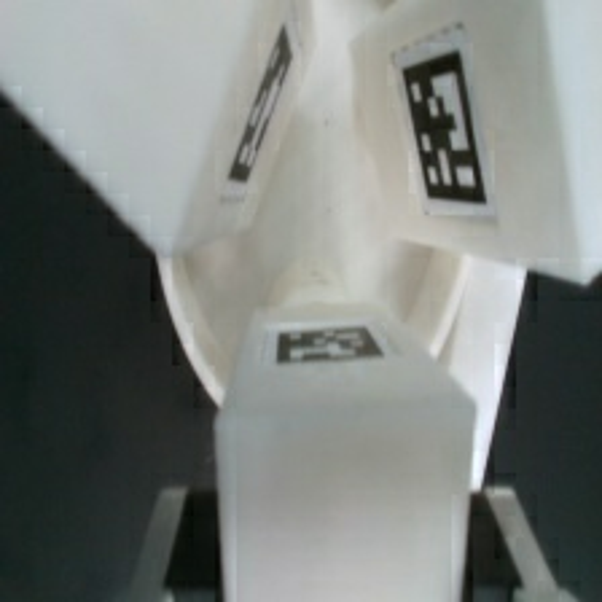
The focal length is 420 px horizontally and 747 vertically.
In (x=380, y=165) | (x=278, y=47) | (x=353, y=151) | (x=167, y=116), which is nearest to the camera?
(x=167, y=116)

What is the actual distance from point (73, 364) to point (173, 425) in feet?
0.121

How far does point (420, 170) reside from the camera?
10.9cm

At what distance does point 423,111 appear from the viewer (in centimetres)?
10.2

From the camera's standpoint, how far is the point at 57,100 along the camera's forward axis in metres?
0.059

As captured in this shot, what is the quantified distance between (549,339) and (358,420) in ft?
0.504

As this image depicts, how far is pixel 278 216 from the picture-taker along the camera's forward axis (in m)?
0.147

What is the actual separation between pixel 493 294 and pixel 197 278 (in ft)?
0.324

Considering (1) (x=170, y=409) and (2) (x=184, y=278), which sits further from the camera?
(1) (x=170, y=409)

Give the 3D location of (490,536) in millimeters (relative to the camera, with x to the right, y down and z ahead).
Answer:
(32, 23, 74)

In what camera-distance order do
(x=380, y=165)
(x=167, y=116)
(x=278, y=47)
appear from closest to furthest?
(x=167, y=116) → (x=278, y=47) → (x=380, y=165)

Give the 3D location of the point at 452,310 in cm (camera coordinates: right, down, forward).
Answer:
(4.7, 0.3, 13.6)

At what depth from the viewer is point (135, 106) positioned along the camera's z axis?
60mm

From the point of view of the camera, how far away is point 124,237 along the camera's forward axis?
15.0 centimetres

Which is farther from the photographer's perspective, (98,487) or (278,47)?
(98,487)

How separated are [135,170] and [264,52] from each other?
26mm

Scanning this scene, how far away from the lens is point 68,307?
151 mm

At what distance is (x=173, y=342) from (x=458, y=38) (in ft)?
0.376

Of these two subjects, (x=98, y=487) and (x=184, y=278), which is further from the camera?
(x=98, y=487)

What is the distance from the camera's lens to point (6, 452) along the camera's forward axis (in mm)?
155

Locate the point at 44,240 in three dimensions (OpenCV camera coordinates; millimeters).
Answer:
(-90, -11, 147)

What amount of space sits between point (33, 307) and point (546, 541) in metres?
0.221

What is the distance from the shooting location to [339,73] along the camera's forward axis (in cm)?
14.3
